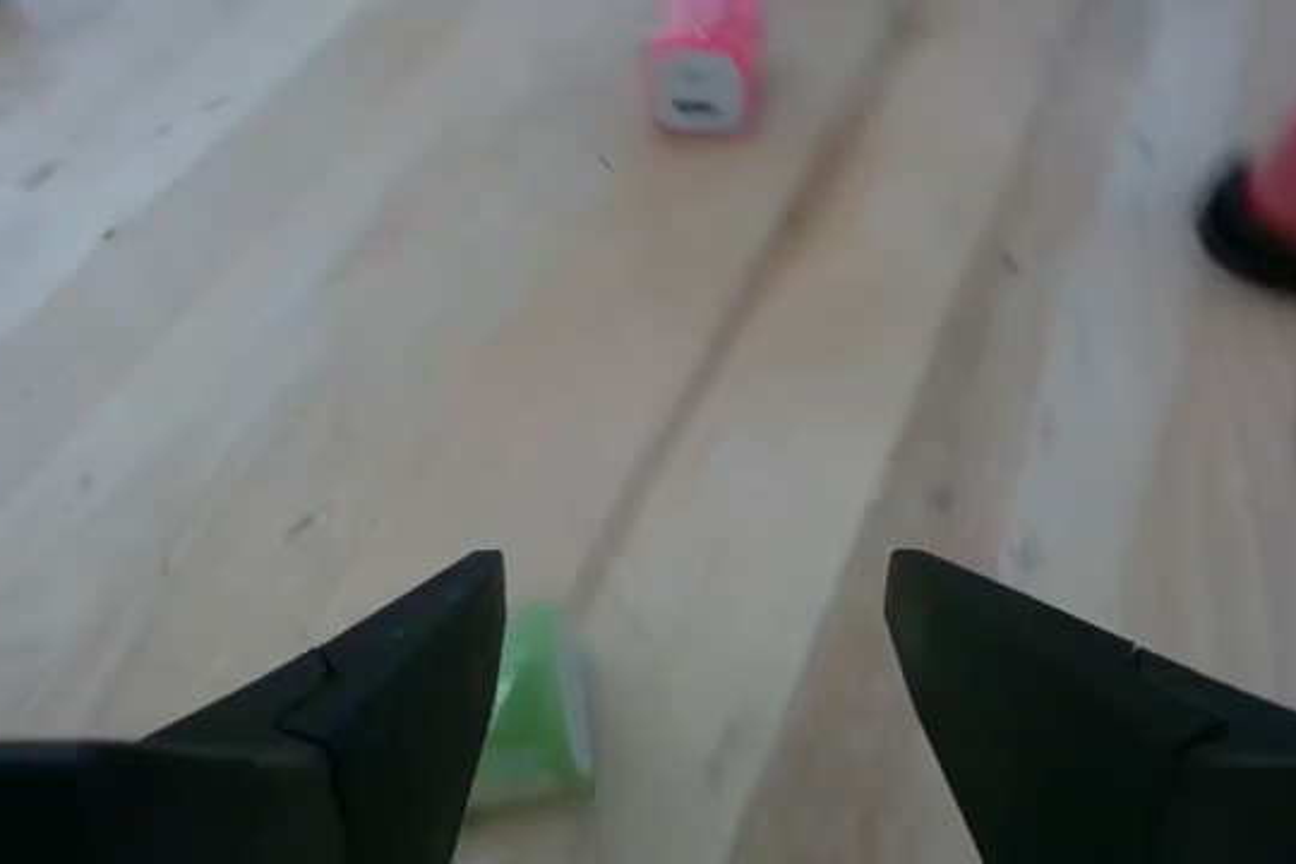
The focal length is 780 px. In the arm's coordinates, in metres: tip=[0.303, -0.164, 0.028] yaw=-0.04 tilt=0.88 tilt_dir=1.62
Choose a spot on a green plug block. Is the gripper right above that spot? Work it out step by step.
Green plug block: at (536, 704)
Spot straight below the gripper: (697, 648)
Offset right in the picture ≈ -0.028 m
Offset up in the picture ≈ -0.012 m
Picture right, in the arm's axes = (cos(yaw), sin(yaw)) = (cos(-0.04), sin(-0.04)) = (0.999, -0.040)
Picture up, in the arm's axes = (-sin(yaw), cos(yaw)) = (0.040, 0.999)
Move = offset right × picture right + offset up × picture up = -0.028 × (0.999, -0.040) + (-0.012) × (0.040, 0.999) = (-0.028, -0.011) m
New position = tip + move = (0.303, -0.164) + (-0.028, -0.011) = (0.275, -0.175) m
Length of the move = √((-0.028)² + (-0.011)²) = 0.030 m
Lined up (within 0.02 m)? 0.030 ≥ 0.02, so no
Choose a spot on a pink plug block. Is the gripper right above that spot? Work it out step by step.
Pink plug block: at (704, 61)
Spot straight below the gripper: (697, 648)
Offset right in the picture ≈ 0.008 m
Offset up in the picture ≈ 0.149 m
Picture right, in the arm's axes = (cos(yaw), sin(yaw)) = (cos(-0.04), sin(-0.04)) = (0.999, -0.040)
Picture up, in the arm's axes = (-sin(yaw), cos(yaw)) = (0.040, 0.999)
Move = offset right × picture right + offset up × picture up = 0.008 × (0.999, -0.040) + 0.149 × (0.040, 0.999) = (0.014, 0.149) m
New position = tip + move = (0.303, -0.164) + (0.014, 0.149) = (0.317, -0.015) m
Length of the move = √(0.014² + 0.149²) = 0.150 m
Lined up (within 0.02 m)? 0.150 ≥ 0.02, so no
